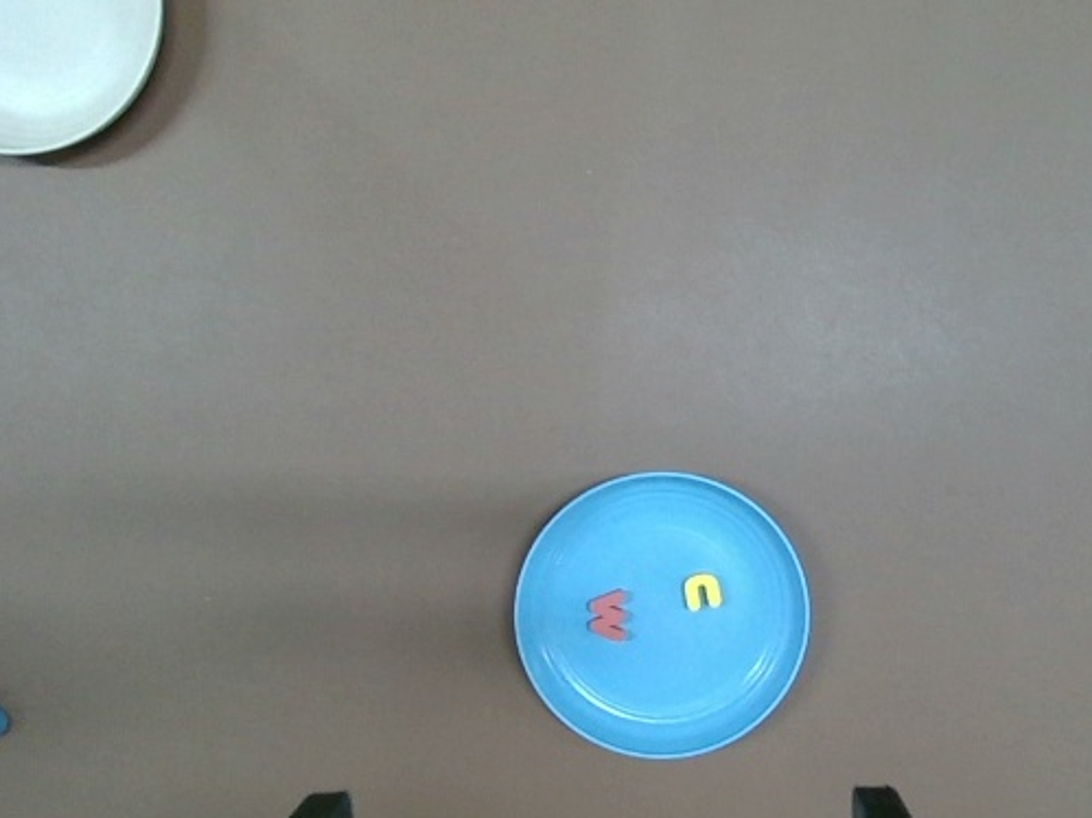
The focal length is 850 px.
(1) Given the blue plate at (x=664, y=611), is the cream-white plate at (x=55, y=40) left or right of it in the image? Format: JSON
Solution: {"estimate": "left"}
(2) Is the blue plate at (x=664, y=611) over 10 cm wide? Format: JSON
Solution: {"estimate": true}
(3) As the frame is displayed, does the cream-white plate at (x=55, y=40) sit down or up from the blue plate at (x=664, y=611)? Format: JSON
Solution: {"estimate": "up"}
